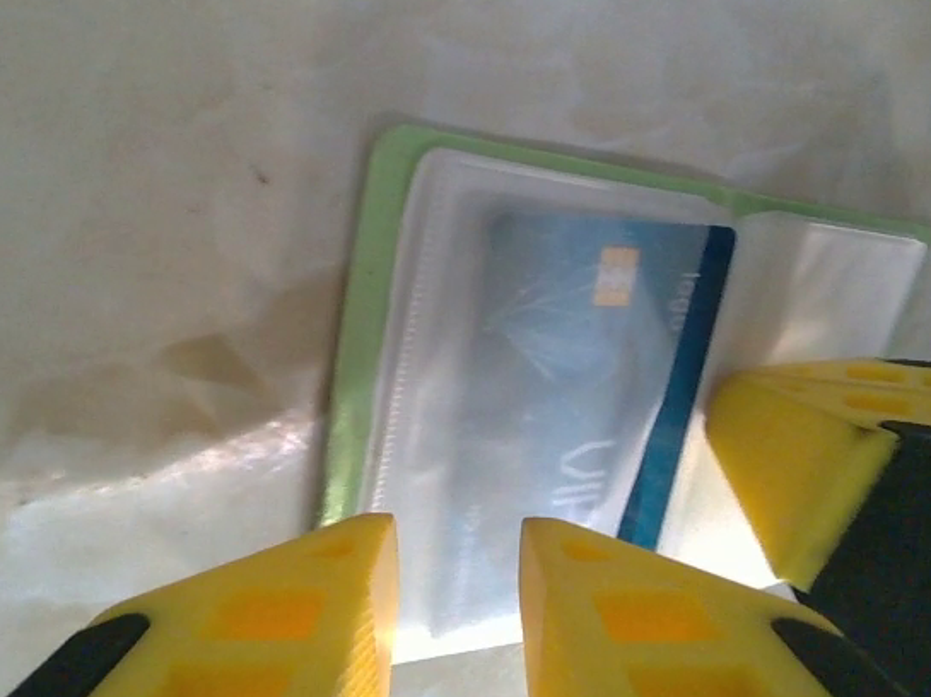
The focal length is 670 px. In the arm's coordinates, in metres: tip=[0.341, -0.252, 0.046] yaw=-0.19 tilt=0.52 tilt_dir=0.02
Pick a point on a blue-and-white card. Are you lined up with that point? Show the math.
Blue-and-white card: pixel (585, 352)
Where the gripper would land: (388, 462)
Offset right in the picture ≈ 0.037 m
Offset up in the picture ≈ 0.014 m
Picture right, in the arm's axes = (cos(yaw), sin(yaw)) = (cos(-0.19), sin(-0.19)) = (0.982, -0.189)
Picture up, in the arm's axes = (-sin(yaw), cos(yaw)) = (0.189, 0.982)
Move = offset right * picture right + offset up * picture up = 0.037 * (0.982, -0.189) + 0.014 * (0.189, 0.982) = (0.039, 0.007) m
Target = tip + move = (0.341, -0.252) + (0.039, 0.007) = (0.380, -0.245) m
Distance to move = sqrt(0.039^2 + 0.007^2) = 0.040 m
Lined up (within 0.02 m)? 0.040 >= 0.02, so no
